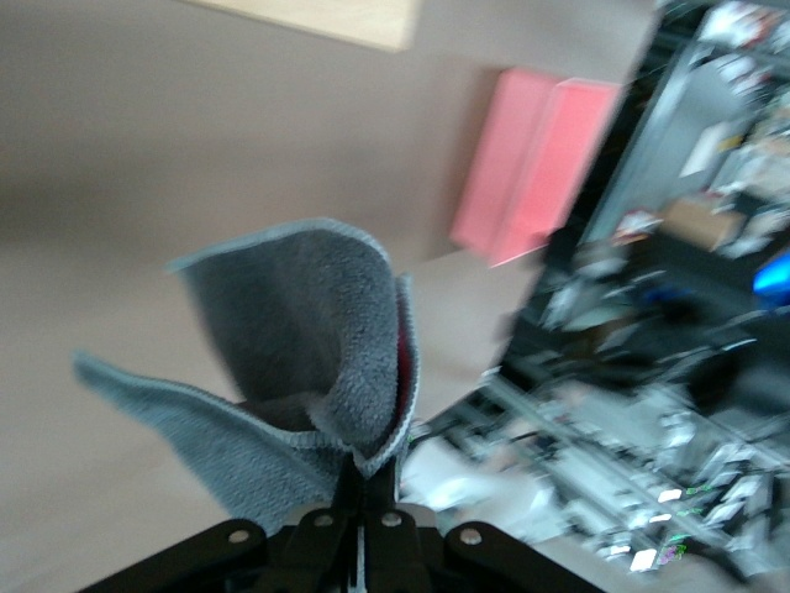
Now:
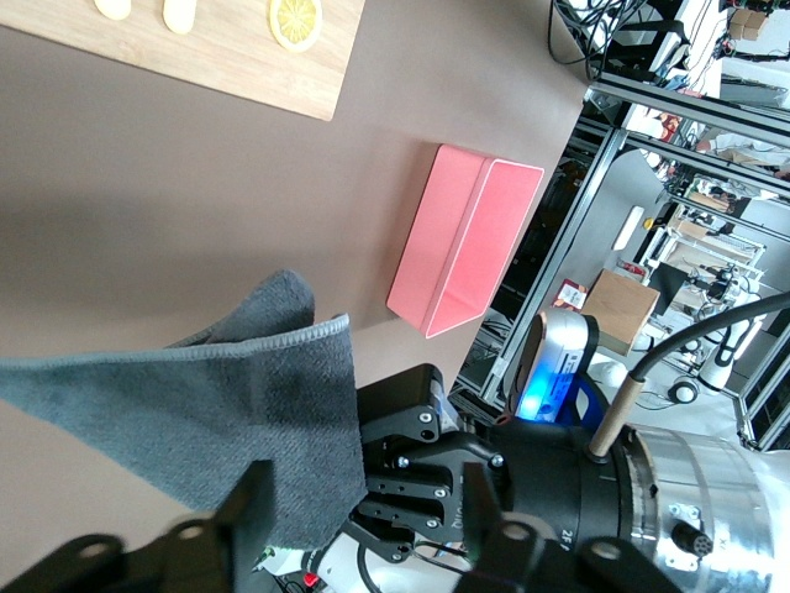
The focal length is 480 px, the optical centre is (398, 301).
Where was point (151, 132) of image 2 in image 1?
[241, 75]
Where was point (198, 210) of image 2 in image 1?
[282, 148]
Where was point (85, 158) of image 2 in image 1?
[189, 103]
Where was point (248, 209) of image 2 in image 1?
[325, 145]
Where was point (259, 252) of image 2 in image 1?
[336, 187]
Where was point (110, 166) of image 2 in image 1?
[208, 109]
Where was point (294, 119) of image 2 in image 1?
[365, 52]
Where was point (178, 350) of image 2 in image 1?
moved
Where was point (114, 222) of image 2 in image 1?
[213, 163]
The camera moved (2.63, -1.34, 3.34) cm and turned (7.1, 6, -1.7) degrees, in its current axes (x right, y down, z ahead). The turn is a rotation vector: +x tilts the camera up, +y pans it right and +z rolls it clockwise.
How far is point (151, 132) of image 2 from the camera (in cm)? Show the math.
Match in image 1: (241, 75)
Lens distortion: small
With the camera's turn undone = (241, 75) rotated by (-7.1, -6, 1.7) degrees = (199, 132)
Disparity in x = 199 − 151 = 48 px
Pixels from centre = 199 − 398 = -199 px
Depth = (focal length × move right − pixels from centre × move ahead) / disparity = (480 × 2.63 − (-199) × 3.34) / 48 = (1262.4 − (-664.66)) / 48 = 1927.06 / 48 = 40.1 cm
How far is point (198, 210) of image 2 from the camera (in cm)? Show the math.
Match in image 1: (282, 148)
Lens distortion: small
With the camera's turn undone = (282, 148) rotated by (-7.1, -6, 1.7) degrees = (236, 204)
Disparity in x = 236 − 198 = 38 px
Pixels from centre = 236 − 398 = -162 px
Depth = (focal length × move right − pixels from centre × move ahead) / disparity = (480 × 2.63 − (-162) × 3.34) / 38 = (1262.4 − (-541.08)) / 38 = 1803.48 / 38 = 47.5 cm
